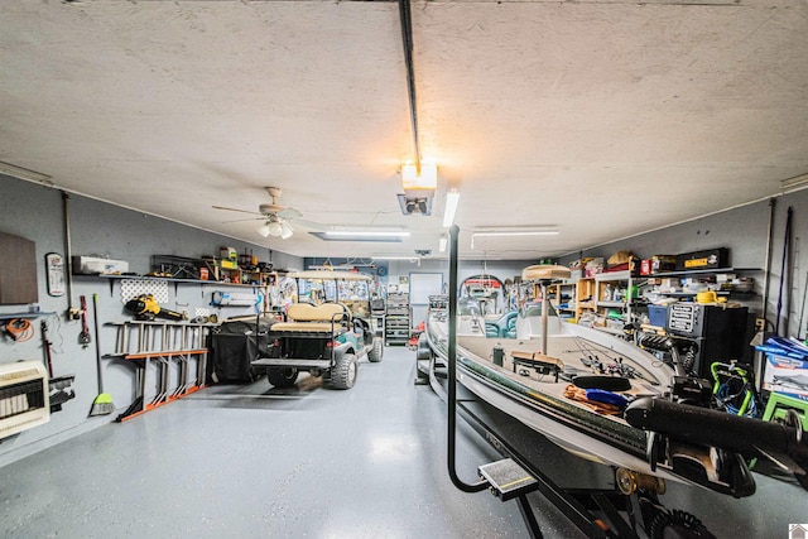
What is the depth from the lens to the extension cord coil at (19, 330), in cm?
251.8
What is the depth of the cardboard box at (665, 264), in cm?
412.1
